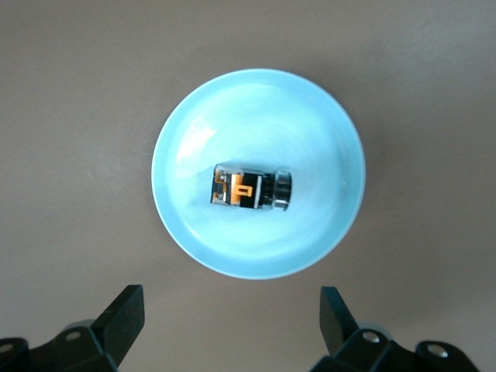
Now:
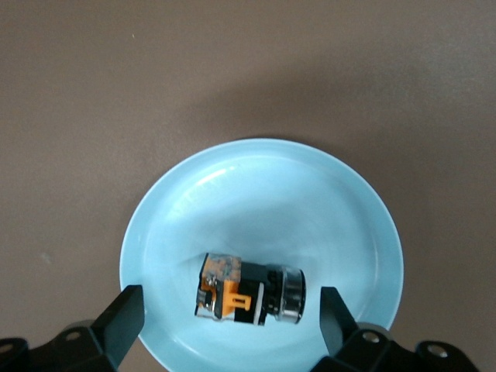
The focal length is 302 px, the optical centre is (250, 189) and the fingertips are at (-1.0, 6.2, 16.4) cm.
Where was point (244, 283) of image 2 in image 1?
[247, 176]
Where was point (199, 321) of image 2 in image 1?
[214, 207]
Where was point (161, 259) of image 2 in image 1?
[181, 171]
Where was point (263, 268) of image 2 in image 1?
[260, 171]
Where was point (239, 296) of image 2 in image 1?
[243, 186]
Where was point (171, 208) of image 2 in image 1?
[188, 129]
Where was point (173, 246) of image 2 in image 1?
[191, 160]
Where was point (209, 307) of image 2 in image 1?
[221, 196]
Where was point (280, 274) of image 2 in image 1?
[273, 175]
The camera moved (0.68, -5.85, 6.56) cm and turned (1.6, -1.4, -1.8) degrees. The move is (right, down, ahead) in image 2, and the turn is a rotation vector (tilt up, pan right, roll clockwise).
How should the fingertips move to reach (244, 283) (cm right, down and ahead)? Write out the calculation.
Same point in image 1: (247, 176)
Lens distortion: small
Without the rotation = (247, 176) rotated by (-1.6, 1.4, 1.8) degrees = (255, 184)
Parallax in y = 184 - 283 = -99 px
Pixels from centre = 184 - 189 = -5 px
Depth = (focal length * move down - pixels from centre * move ahead) / parallax = (302 * (-5.85) - (-5) * 6.56) / (-99) = (-1766.7 - (-32.8)) / (-99) = -1733.9 / (-99) = 17.5 cm
Right of the camera = (x - centre x) * depth / focal length = (244 - 250) * 17.5 / 302 = -0.3 cm
Down from the camera = (y - centre y) * depth / focal length = (283 - 189) * 17.5 / 302 = 5.4 cm
Offset = (right, down, depth) - fingertips = (-0.3, 5.4, 17.5) - (-1.0, 6.2, 16.4) = (0.7, -0.8, 1.1) cm
Between the fingers? maybe
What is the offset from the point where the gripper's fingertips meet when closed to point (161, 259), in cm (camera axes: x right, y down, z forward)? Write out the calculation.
Same point in image 1: (181, 171)
Lens distortion: small
Without the rotation = (181, 171) rotated by (-1.6, 1.4, 1.8) degrees = (189, 177)
Parallax in y = 177 - 259 = -82 px
Pixels from centre = 177 - 189 = -12 px
Depth = (focal length * move down - pixels from centre * move ahead) / parallax = (302 * (-5.85) - (-12) * 6.56) / (-82) = (-1766.7 - (-78.72)) / (-82) = -1687.98 / (-82) = 20.6 cm
Right of the camera = (x - centre x) * depth / focal length = (161 - 250) * 20.6 / 302 = -6.1 cm
Down from the camera = (y - centre y) * depth / focal length = (259 - 189) * 20.6 / 302 = 4.8 cm
Offset = (right, down, depth) - fingertips = (-6.1, 4.8, 20.6) - (-1.0, 6.2, 16.4) = (-5.1, -1.4, 4.2) cm
Between the fingers? no
